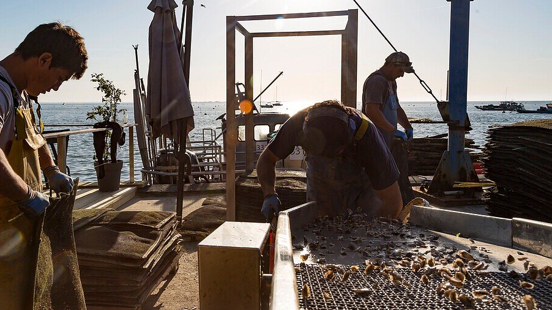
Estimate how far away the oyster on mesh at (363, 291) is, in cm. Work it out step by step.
Endpoints: (353, 292), (372, 291)
Actual span: about 6.5 cm
Span in pixels = sqrt((372 - 353)^2 + (292 - 291)^2) = 19 px
Focal length: about 410 px
Distance = focal length * actual span / span in pixels = 410 * 6.5 / 19 = 140.3 cm
